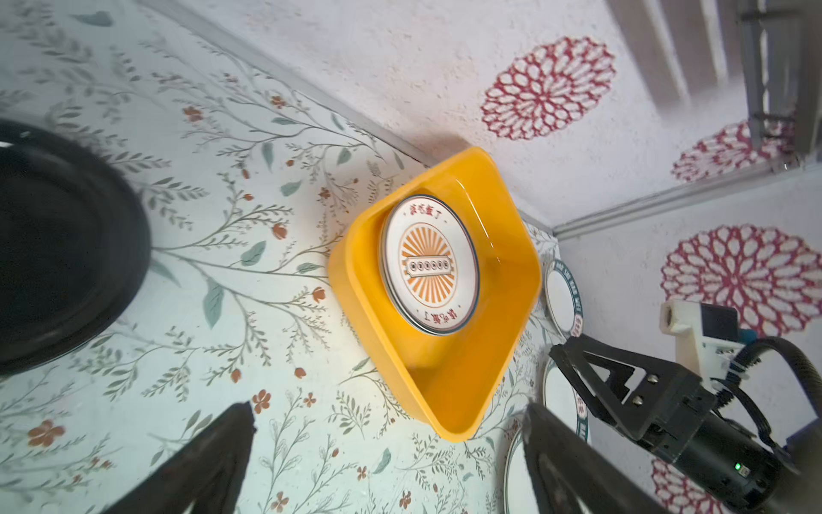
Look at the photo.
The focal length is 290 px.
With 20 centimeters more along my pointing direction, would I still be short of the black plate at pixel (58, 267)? No.
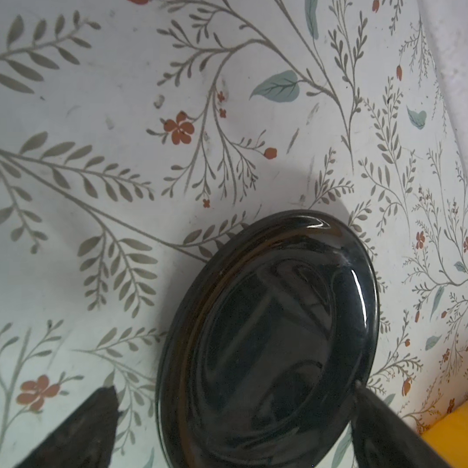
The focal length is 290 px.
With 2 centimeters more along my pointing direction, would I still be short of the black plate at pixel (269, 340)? Yes.
